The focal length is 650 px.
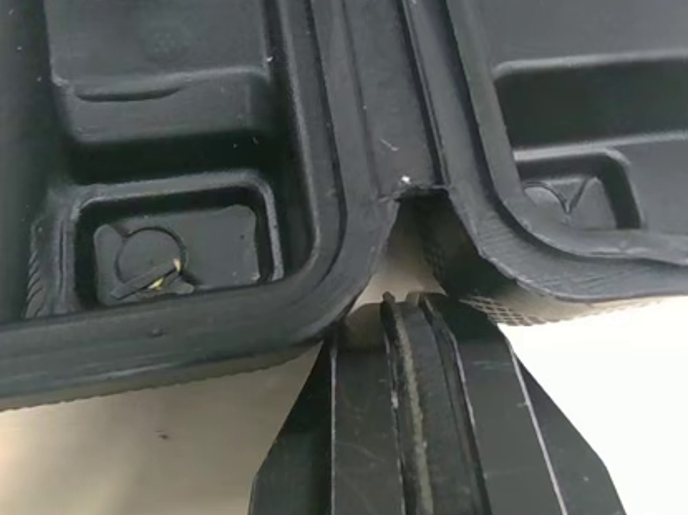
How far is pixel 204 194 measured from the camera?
0.094 metres

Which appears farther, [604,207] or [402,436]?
[604,207]

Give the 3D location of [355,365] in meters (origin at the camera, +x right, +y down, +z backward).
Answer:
(0.001, 0.012, -0.073)

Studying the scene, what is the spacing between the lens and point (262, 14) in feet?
0.293

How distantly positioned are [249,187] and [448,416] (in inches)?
1.78

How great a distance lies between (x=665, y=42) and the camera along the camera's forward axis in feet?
0.306

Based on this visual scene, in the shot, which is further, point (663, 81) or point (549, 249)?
point (663, 81)

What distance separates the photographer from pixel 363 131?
3.08 inches

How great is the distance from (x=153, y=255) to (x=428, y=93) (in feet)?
0.146

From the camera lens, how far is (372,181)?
0.249ft

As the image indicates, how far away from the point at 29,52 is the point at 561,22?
77 mm

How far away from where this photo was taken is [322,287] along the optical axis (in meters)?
0.068

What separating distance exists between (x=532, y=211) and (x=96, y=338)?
4.8 cm

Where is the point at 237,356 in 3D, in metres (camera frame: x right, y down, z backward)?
(-0.011, 0.010, -0.066)

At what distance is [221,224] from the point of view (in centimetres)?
9.4

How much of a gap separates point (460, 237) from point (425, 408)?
19 millimetres

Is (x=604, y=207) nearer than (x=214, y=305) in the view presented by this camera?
No

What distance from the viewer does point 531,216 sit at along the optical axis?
0.231 feet

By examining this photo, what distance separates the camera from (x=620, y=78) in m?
0.093

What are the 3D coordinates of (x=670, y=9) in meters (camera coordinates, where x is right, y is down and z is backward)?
(0.049, -0.038, -0.096)
